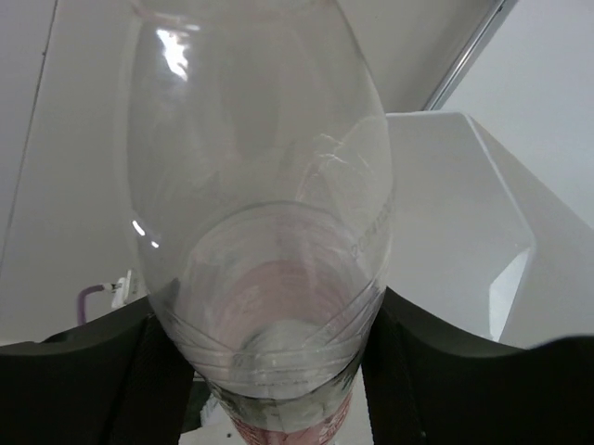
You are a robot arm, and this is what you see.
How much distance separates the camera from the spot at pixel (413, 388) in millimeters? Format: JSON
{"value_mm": 72}
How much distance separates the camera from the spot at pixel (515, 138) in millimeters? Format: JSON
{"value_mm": 469}
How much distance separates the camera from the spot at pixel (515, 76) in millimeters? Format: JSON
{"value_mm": 491}
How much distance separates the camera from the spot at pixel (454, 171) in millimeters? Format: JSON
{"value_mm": 233}
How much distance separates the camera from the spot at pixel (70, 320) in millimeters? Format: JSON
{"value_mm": 720}
